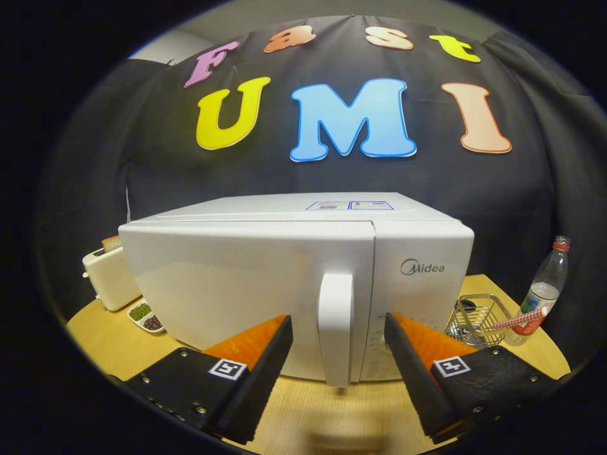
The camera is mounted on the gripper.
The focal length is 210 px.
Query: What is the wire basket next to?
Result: A plastic bottle with a red cap.
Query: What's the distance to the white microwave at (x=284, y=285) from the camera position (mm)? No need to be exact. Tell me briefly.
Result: Roughly 138 millimetres.
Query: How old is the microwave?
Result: I can't tell the microwave's age from a photo.
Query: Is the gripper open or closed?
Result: The gripper is open, with a gap between its two fingers.
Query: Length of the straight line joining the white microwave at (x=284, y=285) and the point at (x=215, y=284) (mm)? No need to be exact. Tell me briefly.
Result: Somewhere around 65 millimetres.
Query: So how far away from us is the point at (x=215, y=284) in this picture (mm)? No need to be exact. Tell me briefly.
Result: Approximately 157 millimetres.
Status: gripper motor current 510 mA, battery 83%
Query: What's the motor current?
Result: 510 mA.
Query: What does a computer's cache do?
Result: It keeps frequently used data close at hand so it can be accessed faster.
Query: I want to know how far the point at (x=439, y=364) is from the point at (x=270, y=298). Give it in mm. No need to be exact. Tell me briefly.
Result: About 122 millimetres apart.
